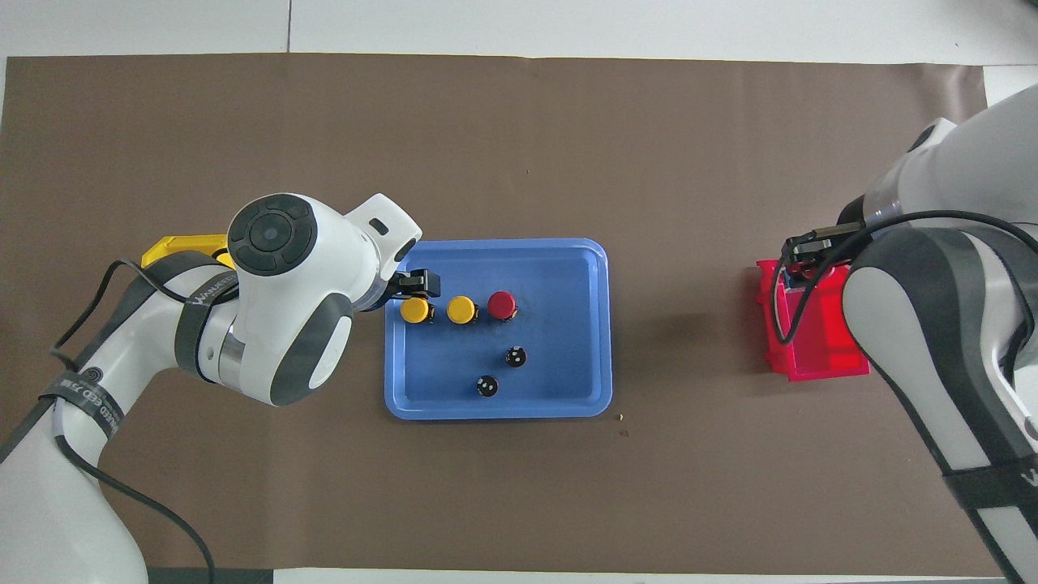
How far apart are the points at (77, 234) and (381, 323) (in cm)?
50.9
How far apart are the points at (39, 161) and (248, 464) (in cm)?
59.3
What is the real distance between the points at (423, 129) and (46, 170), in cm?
60.4
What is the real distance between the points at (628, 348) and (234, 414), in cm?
59.9
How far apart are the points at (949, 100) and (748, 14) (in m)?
0.34
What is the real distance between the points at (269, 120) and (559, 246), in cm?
50.4
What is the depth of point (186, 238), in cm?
84.5
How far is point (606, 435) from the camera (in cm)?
83.7
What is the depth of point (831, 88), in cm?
88.7
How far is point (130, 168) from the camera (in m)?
0.88
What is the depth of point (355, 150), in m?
0.88
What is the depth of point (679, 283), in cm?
85.5
